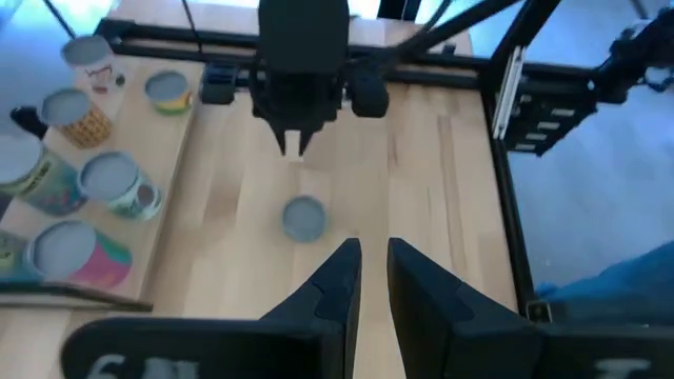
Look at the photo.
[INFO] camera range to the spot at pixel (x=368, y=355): 0.450 m
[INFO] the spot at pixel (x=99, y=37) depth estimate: 0.510 m
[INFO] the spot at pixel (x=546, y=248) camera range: 1.469 m
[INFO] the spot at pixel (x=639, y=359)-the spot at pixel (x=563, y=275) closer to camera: The spot at pixel (x=639, y=359)
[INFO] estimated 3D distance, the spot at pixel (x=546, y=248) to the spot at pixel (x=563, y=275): 0.124 m
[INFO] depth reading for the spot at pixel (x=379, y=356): 0.451 m
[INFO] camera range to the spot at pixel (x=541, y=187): 1.612 m
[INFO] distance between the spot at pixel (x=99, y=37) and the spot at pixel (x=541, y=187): 1.736 m
